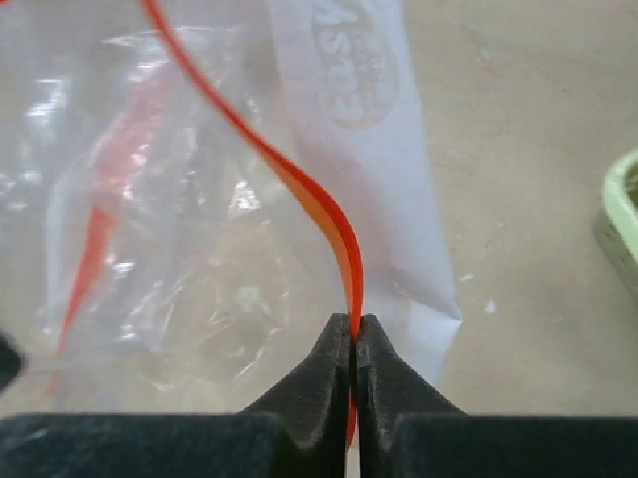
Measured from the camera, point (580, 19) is 308 mm away.
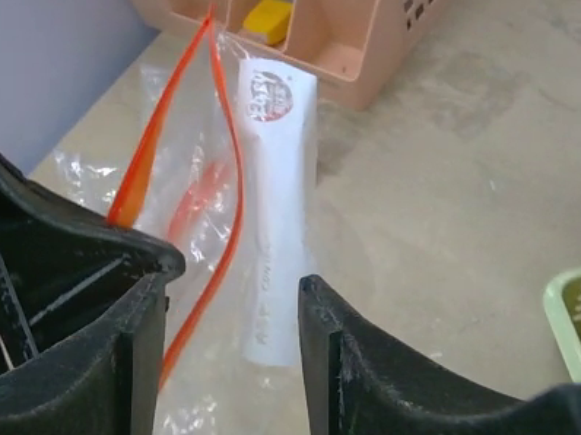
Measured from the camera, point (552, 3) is 525 mm away.
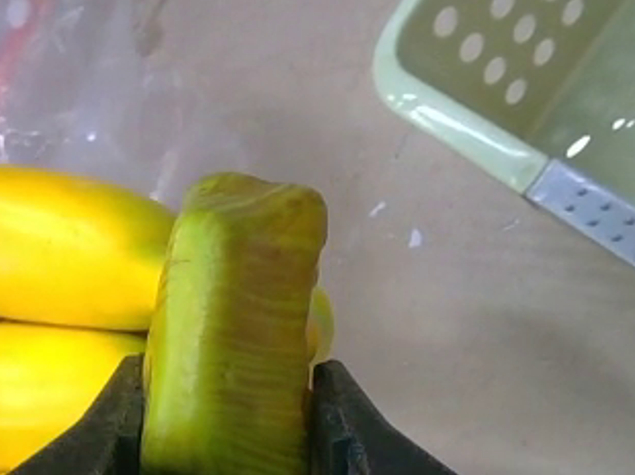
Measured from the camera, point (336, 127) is 339 mm away.
